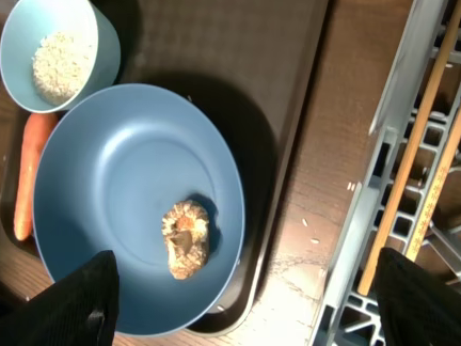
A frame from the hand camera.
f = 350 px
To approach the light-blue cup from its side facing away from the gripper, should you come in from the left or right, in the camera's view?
Left
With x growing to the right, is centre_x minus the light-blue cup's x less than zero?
No
